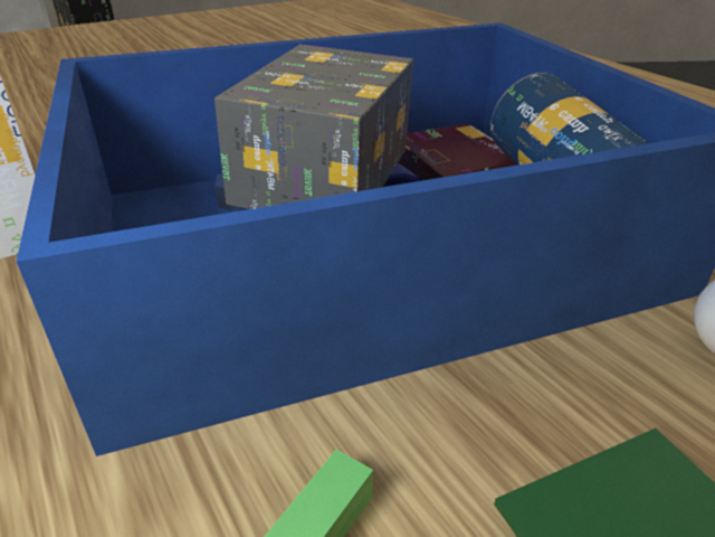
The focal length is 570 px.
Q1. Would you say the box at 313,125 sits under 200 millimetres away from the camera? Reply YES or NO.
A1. NO

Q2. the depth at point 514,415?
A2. 313 millimetres

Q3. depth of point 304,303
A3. 282 millimetres

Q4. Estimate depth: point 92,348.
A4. 255 millimetres

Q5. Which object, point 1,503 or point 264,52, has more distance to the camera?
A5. Point 264,52

